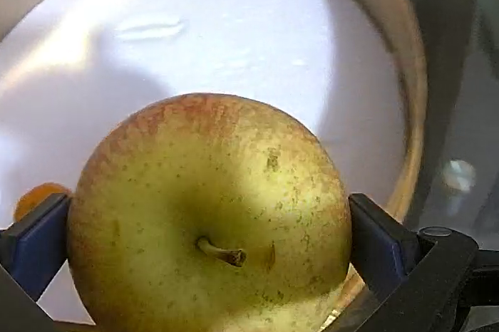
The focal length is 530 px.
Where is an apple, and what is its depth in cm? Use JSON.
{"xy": [208, 218], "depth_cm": 10.9}
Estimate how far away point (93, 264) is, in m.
0.111
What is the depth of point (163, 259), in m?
0.108
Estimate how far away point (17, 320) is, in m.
0.066
